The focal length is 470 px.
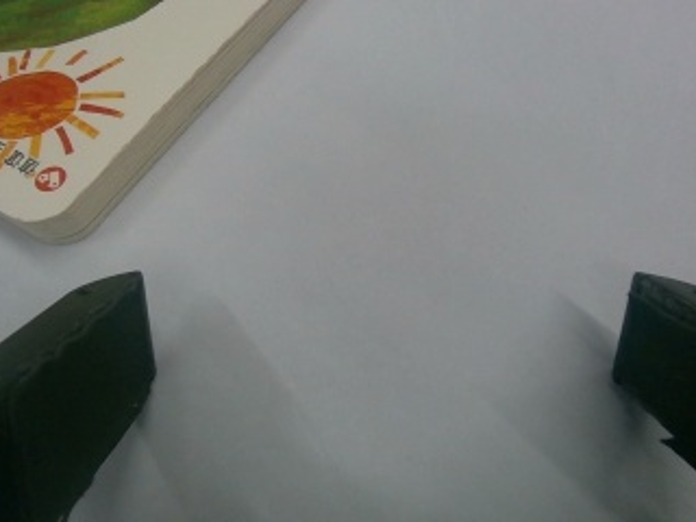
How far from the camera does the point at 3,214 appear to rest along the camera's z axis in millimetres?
99

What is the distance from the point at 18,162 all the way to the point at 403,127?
9.2 centimetres

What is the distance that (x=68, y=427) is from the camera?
6.0 centimetres

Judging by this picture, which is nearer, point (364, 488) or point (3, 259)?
point (364, 488)

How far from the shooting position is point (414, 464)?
0.290ft

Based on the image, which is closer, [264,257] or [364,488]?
[364,488]

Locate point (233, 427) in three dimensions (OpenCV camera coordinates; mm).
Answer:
(-22, 32, 91)

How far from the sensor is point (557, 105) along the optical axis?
0.129 metres

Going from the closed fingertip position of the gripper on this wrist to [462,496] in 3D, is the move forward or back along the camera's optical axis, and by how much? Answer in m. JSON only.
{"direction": "back", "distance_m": 0.026}

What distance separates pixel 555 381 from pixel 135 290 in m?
0.081

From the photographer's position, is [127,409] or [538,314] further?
[538,314]

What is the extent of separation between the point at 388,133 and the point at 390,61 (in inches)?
1.06

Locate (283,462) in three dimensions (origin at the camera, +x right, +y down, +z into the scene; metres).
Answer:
(-0.012, 0.038, 0.088)

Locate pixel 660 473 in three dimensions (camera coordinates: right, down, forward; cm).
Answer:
(5.8, 3.9, 8.8)

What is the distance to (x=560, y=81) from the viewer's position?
0.436ft

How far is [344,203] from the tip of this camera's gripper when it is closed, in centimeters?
2.2

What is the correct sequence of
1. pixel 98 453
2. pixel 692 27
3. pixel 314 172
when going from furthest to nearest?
pixel 692 27, pixel 314 172, pixel 98 453

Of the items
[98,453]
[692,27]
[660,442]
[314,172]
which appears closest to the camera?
[98,453]

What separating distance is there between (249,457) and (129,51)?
104mm

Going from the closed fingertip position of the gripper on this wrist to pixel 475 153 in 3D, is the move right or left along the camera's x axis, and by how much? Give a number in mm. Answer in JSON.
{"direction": "right", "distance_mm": 25}

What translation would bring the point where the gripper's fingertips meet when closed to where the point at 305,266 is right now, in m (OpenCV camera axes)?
(-0.017, -0.005, -0.006)

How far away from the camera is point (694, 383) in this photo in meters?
0.066

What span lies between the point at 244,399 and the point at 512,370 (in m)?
0.054

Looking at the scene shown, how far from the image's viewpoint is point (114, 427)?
70 mm

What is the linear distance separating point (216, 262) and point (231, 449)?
0.040 m

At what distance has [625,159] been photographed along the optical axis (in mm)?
121

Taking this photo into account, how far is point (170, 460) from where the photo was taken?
8.8cm
